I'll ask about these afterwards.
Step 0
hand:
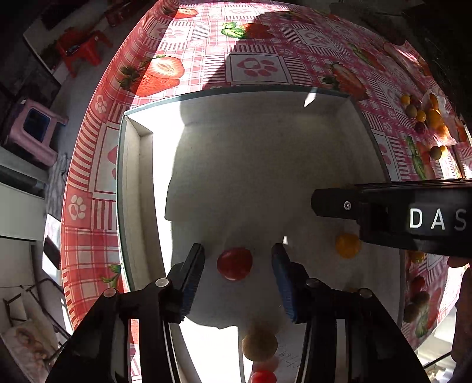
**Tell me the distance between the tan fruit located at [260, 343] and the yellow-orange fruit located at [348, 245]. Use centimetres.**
9.8 centimeters

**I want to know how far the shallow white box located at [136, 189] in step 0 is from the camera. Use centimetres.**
12.8 centimeters

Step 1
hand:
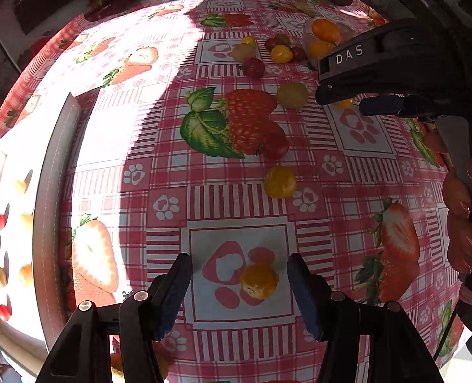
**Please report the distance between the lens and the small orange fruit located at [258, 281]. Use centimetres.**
10.4 centimeters

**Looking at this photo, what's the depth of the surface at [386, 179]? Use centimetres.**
14.4 centimeters

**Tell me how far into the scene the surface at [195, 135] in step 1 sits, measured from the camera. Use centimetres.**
15.5 centimeters

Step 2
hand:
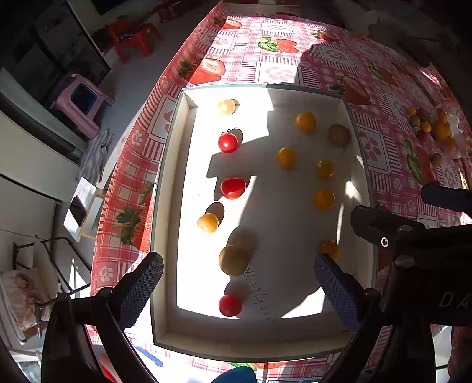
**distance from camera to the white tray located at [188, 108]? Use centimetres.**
22.0 centimeters

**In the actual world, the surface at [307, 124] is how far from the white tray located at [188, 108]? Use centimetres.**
15.6 centimeters

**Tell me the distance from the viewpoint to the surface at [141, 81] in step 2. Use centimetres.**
106.4 centimeters

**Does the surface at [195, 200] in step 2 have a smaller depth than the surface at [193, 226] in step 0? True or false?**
false

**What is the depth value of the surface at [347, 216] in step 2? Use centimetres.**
17.2 centimeters

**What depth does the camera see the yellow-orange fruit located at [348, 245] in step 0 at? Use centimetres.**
11.9 centimeters

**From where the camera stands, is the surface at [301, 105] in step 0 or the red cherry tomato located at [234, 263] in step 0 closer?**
the red cherry tomato located at [234, 263] in step 0

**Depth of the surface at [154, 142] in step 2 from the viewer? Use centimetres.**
19.6 centimeters

